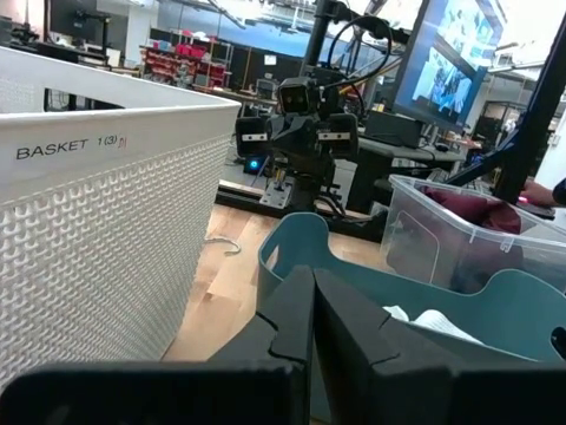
Operator: Estimate how far from the lens pixel <215, 348> is. Give it in millimeters. Number only.
Robot: 343
Operator: Work out how much farther pixel <466, 254> lies from the camera than pixel <110, 135> does. Give it in millimeters. Number only.
Robot: 281
Operator: Pixel <215, 348> from pixel <125, 128>, distance in millimeters? Number only.
Robot: 247
Operator: Pixel <101, 102> is it farther from camera than pixel <125, 128>?
Robot: Yep.
Operator: For this photo, is pixel <92, 54> or pixel <497, 294> closer to the camera?
Robot: pixel <497, 294>
